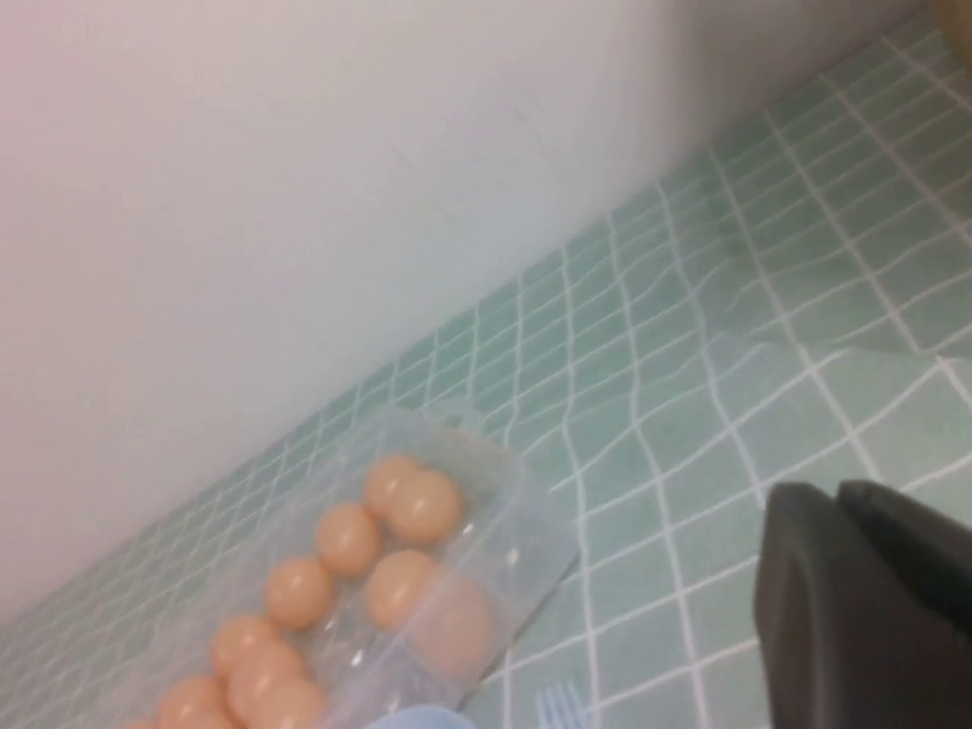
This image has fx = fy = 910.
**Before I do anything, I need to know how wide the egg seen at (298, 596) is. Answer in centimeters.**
around 4.1 cm

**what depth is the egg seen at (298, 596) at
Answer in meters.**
around 0.560 m

